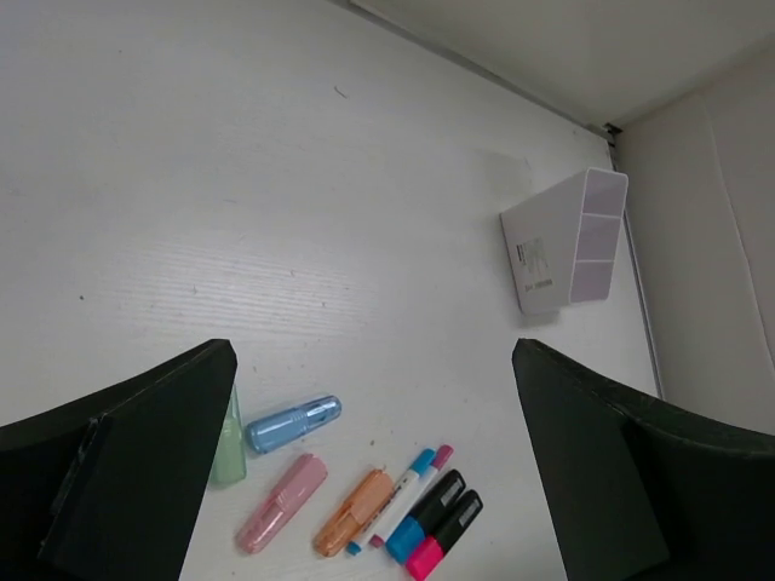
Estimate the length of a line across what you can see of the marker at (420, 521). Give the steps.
Actual size ≈ 10.3 cm
Endpoints: (391, 555), (461, 476)
Size in pixels = √((461 − 391)² + (555 − 476)²) = 106 px
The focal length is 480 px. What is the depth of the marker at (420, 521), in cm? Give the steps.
Depth = focal length × actual size / size in pixels = 480 × 10.3 / 106 = 46.6 cm
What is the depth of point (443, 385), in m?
0.506
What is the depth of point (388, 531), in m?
0.422
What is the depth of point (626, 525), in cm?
8.0
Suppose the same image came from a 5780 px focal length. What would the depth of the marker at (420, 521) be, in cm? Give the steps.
Depth = focal length × actual size / size in pixels = 5780 × 10.3 / 106 = 561.6 cm
